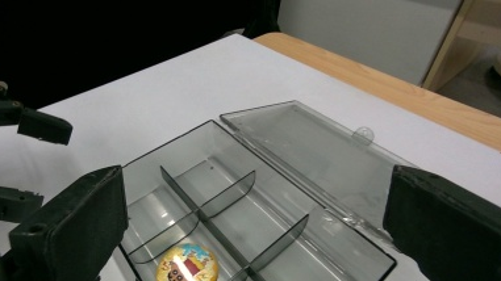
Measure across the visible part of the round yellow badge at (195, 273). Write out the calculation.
True size ≈ 4.3 cm
Edge pixels: (157, 273), (217, 273)
Size in the image = 217 - 157 = 60 px
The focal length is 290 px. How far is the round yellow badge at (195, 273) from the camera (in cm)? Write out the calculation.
Distance from the camera = focal length * true size / size in the image = 290 * 4.3 / 60 = 20.8 cm
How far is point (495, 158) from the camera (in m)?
0.273
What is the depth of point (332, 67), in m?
0.446
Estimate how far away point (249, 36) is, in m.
1.429
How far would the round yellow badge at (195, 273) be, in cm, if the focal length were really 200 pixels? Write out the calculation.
Distance from the camera = focal length * true size / size in the image = 200 * 4.3 / 60 = 14.3 cm
